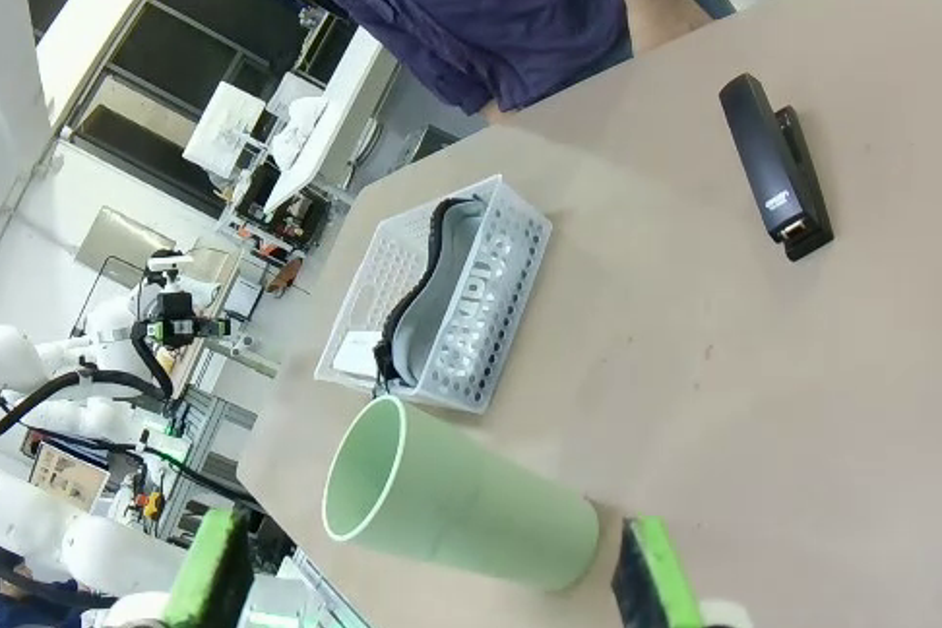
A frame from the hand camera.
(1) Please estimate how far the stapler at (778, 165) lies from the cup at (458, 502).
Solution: Best guess: 26 centimeters.
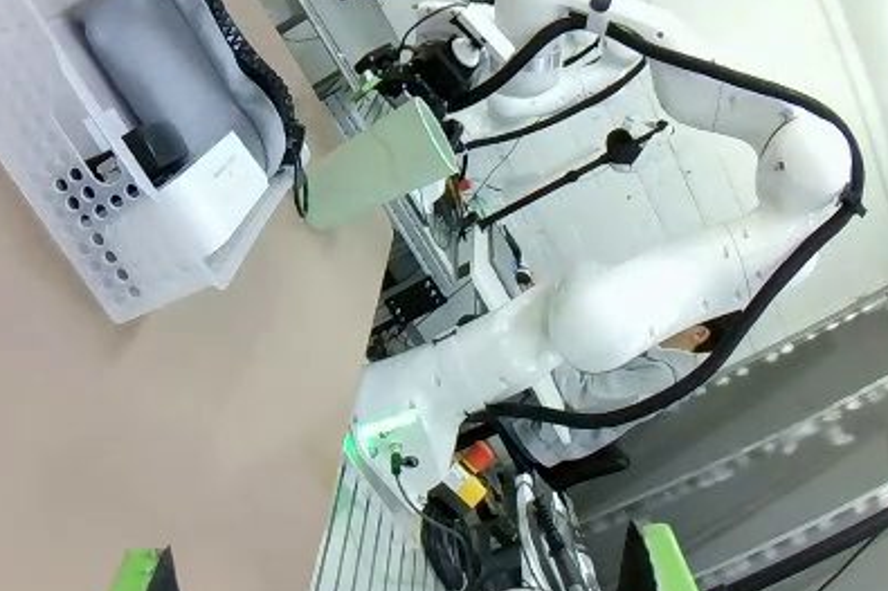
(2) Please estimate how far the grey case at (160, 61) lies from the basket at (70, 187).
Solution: Best guess: 19 centimeters.
